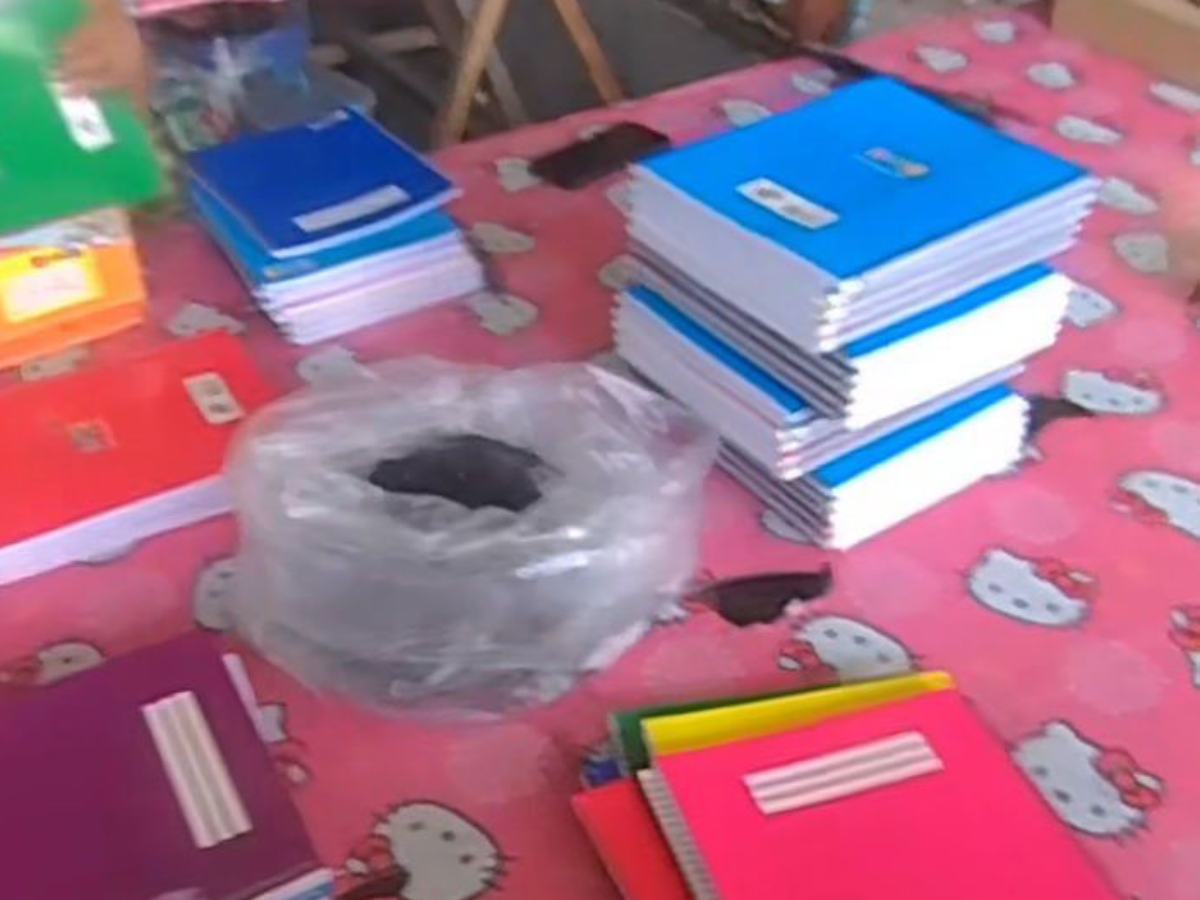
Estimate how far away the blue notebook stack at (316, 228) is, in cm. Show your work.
Edge pixels: (226, 257), (453, 184)
True span ≈ 24.3 cm
Apparent span = √((453 - 226)² + (257 - 184)²) = 238 px
Focal length ≈ 1210 px
Distance from the camera = focal length × true span / apparent span = 1210 × 24.3 / 238 = 123.5 cm
